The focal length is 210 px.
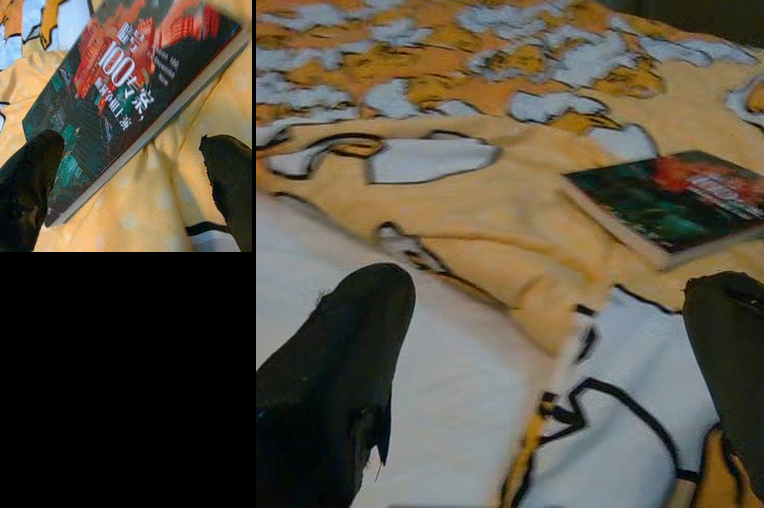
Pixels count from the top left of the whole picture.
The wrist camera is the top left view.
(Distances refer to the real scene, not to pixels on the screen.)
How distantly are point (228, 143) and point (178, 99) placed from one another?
0.05 meters

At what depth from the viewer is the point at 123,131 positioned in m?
0.15

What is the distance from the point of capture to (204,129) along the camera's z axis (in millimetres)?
144

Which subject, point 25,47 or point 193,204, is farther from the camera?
point 25,47

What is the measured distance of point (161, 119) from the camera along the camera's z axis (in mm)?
140

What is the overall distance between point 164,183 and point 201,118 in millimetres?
52

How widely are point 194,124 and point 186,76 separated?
38 mm

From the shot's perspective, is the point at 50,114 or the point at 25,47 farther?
the point at 25,47

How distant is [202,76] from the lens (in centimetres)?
12.3

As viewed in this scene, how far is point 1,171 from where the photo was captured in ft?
0.21

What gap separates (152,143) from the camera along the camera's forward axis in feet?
0.52

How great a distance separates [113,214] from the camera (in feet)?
0.53

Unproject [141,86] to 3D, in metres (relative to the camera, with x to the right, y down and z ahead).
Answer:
(0.010, -0.027, 0.147)

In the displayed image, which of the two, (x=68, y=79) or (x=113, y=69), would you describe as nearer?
(x=113, y=69)

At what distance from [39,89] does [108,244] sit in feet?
0.66

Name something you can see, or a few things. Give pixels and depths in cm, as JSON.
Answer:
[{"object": "book", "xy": [127, 89], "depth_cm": 15.6}]

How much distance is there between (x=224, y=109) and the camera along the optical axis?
0.449ft

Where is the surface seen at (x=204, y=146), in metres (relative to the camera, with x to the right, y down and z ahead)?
(0.037, 0.010, 0.103)
